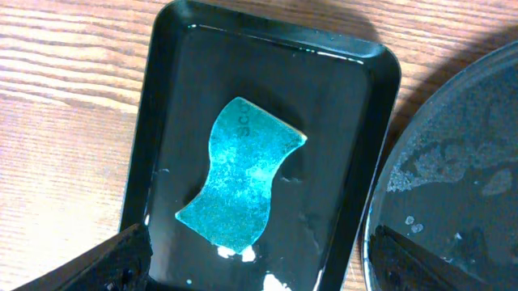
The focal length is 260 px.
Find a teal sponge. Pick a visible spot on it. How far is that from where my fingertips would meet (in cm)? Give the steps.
Where the fingertips would meet: pixel (258, 238), depth ≈ 9.5 cm
Teal sponge: pixel (241, 173), depth ≈ 21.1 cm
Ahead = object depth - fingertip depth = 21.1 - 9.5 = 11.6 cm
Right of the fingertips ≈ -1.5 cm
Down from the fingertips ≈ -1.2 cm
Distance = sqrt(ahead^2 + right^2 + down^2) = sqrt(11.6^2 + (-1.5)^2 + (-1.2)^2) = 11.8 cm
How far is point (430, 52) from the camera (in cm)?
22.9
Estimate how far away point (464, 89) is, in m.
0.22
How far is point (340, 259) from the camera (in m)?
0.23
